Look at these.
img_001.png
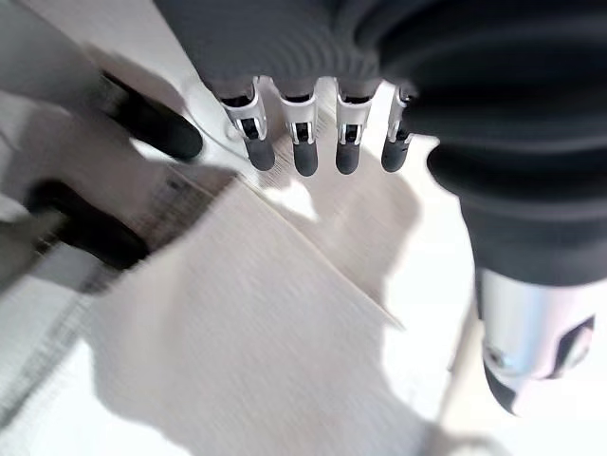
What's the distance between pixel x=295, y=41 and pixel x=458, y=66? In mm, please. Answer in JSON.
{"value_mm": 35}
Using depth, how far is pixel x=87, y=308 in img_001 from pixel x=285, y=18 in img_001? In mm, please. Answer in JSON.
{"value_mm": 210}
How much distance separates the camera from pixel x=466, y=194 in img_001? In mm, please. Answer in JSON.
{"value_mm": 71}
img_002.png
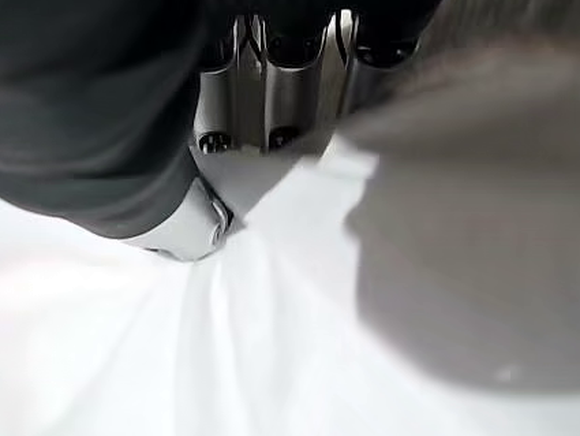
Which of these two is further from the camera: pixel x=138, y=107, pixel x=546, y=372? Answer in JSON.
{"value": "pixel x=546, y=372"}
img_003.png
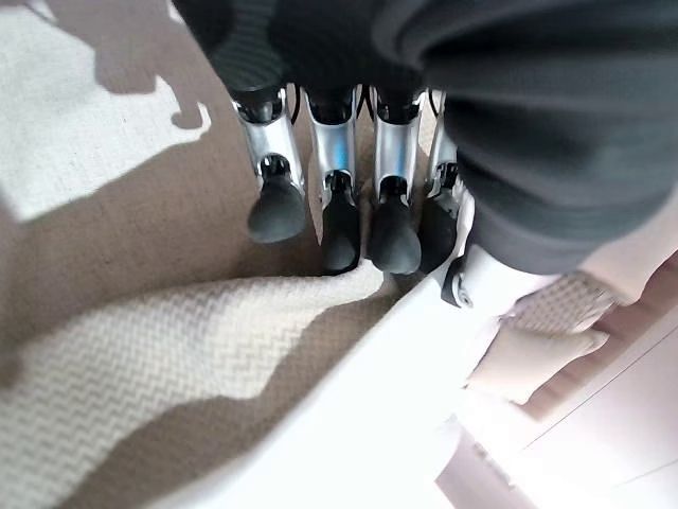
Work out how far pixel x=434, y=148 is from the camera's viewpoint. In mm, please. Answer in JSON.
{"value_mm": 129}
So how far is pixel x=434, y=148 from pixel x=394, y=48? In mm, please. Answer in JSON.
{"value_mm": 72}
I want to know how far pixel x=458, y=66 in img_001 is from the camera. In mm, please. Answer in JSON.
{"value_mm": 54}
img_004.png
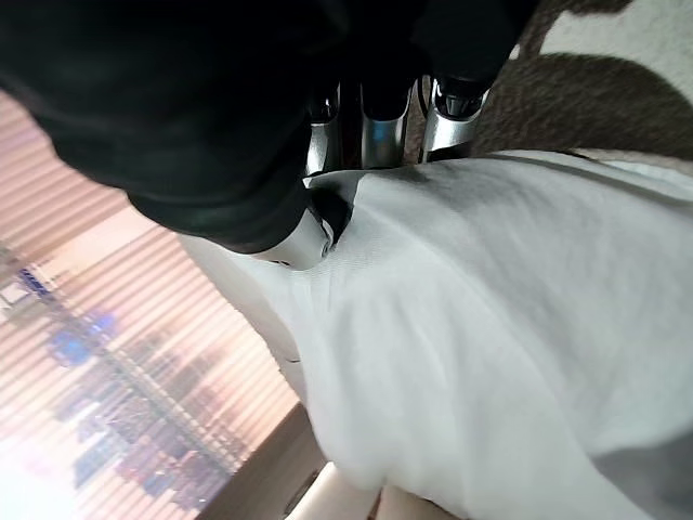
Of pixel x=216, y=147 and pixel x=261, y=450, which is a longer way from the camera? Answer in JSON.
{"value": "pixel x=261, y=450"}
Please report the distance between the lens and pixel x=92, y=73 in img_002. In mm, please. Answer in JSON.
{"value_mm": 77}
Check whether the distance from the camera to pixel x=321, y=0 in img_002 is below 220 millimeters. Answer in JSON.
{"value": true}
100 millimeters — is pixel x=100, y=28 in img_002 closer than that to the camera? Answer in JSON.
{"value": true}
